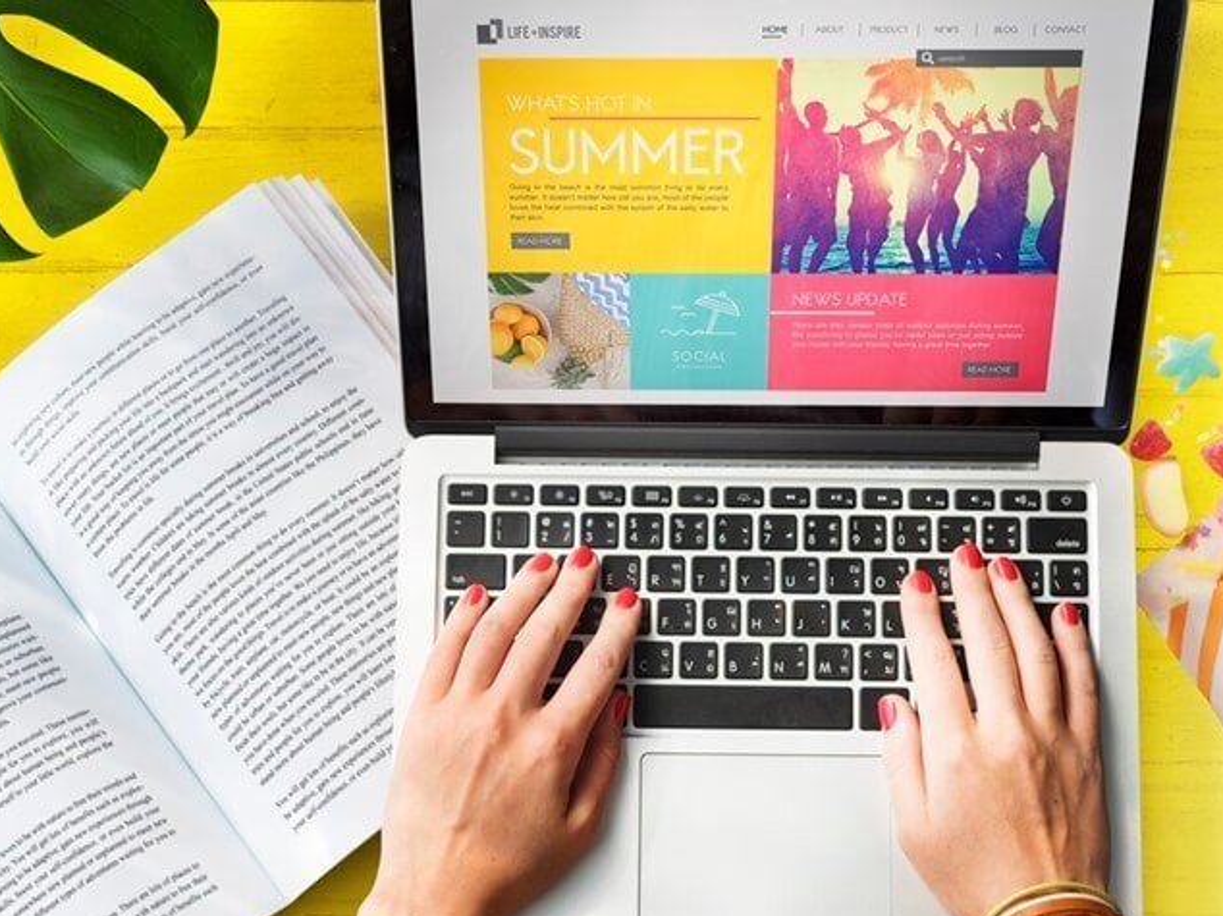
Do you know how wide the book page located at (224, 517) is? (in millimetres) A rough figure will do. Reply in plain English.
Roughly 161 mm.
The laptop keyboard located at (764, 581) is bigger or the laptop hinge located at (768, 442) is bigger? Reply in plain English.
The laptop keyboard is physically larger.
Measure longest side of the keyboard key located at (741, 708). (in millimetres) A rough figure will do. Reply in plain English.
I'd say 93 mm.
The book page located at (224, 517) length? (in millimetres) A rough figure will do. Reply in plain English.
290 mm end to end.
